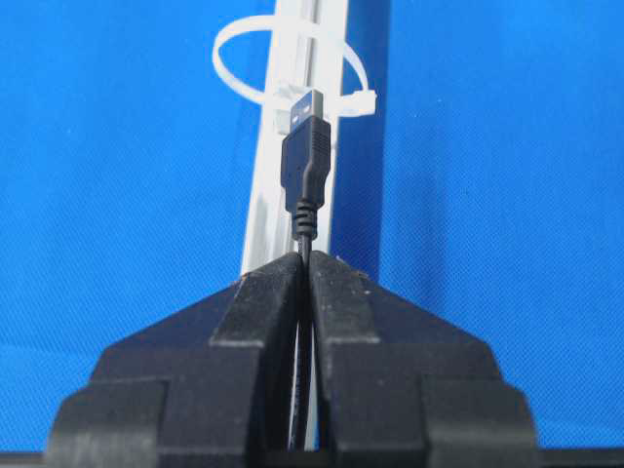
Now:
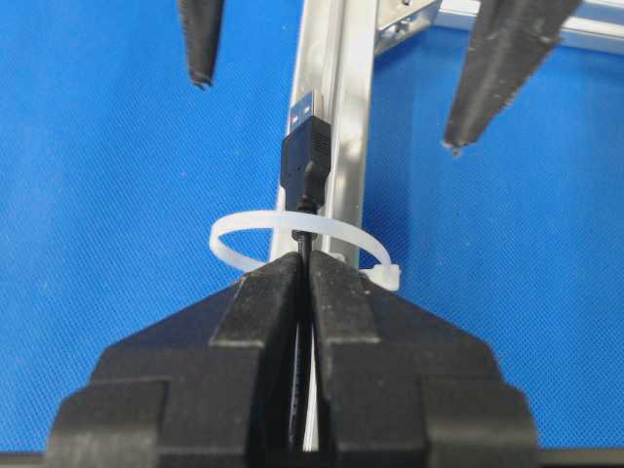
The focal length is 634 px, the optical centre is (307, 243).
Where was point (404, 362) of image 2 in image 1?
on the gripper
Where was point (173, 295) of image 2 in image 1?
[182, 141]
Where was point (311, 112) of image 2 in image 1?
moved
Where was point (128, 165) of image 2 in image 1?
[139, 35]
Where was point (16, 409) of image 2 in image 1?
[51, 229]
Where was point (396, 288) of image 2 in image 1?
[373, 110]
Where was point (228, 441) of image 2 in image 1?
on the gripper
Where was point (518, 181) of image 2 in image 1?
[484, 51]
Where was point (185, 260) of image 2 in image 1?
[192, 113]
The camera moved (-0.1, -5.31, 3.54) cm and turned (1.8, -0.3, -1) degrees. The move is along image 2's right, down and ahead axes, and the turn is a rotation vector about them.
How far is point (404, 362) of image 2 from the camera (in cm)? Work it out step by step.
Match in image 1: it moves with the camera, so can't triangulate
Estimated depth ≈ 7.8 cm
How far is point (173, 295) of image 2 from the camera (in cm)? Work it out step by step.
Match in image 1: (182, 141)
Lens distortion: small
Without the rotation = (182, 141) rotated by (-1.8, 0.3, 1) degrees = (188, 159)
Parallax in y = 159 − 295 = -136 px
Pixels from centre = 159 − 243 = -84 px
Depth = (focal length × move down − pixels from centre × move ahead) / parallax = (634 × (-5.31) − (-84) × 3.54) / (-136) = (-3366.54 − (-297.36)) / (-136) = -3069.18 / (-136) = 22.6 cm
